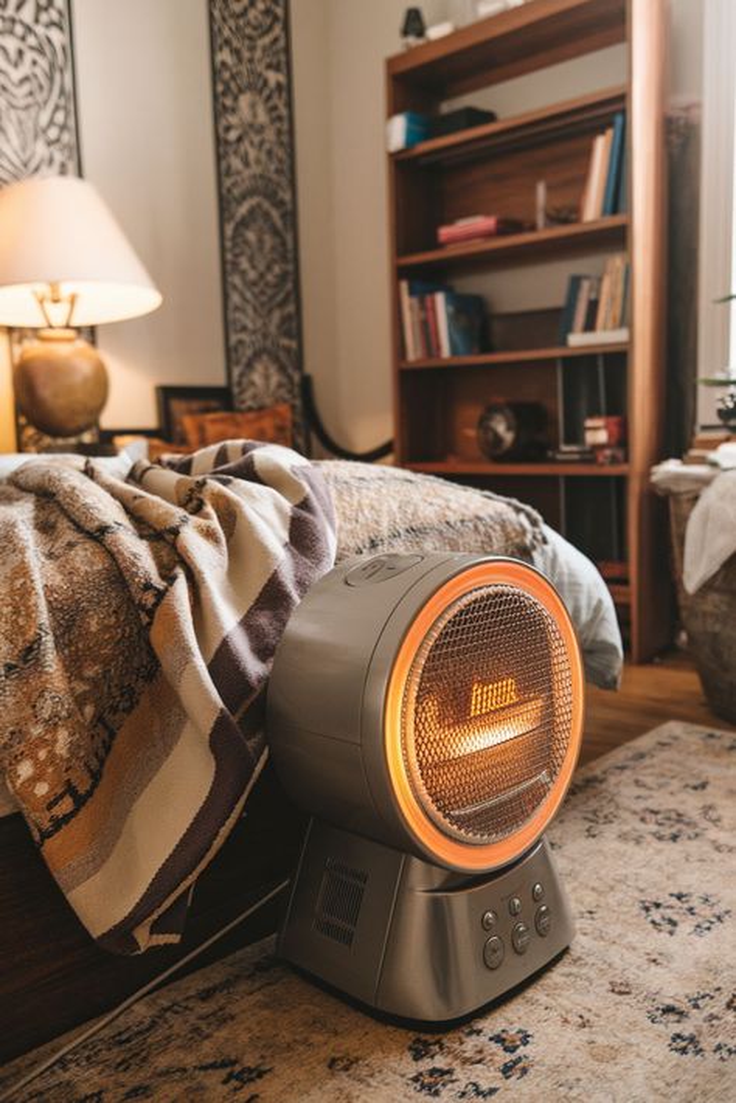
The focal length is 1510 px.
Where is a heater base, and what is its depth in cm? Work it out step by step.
Pixel: (421, 925)
Edges: (288, 912), (570, 937)
Size in pixels = √((570 - 288)² + (937 - 912)²) = 283 px
Physical size ≈ 22.6 cm
Depth = focal length · physical size / size in pixels = 1510 · 22.6 / 283 = 120.6 cm
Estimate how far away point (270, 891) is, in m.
1.34
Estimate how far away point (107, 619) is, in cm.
120.1
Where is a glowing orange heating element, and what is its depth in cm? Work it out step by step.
Pixel: (485, 715)
Edges: (463, 867), (503, 560)
Size in pixels = √((503 - 463)² + (867 - 560)²) = 310 px
Physical size ≈ 24.3 cm
Depth = focal length · physical size / size in pixels = 1510 · 24.3 / 310 = 118.4 cm
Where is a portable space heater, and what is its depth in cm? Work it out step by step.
Pixel: (427, 776)
Edges: (423, 1018), (432, 557)
Size in pixels = √((432 - 423)² + (1018 - 557)²) = 461 px
Physical size ≈ 36.2 cm
Depth = focal length · physical size / size in pixels = 1510 · 36.2 / 461 = 118.6 cm
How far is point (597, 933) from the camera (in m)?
1.35
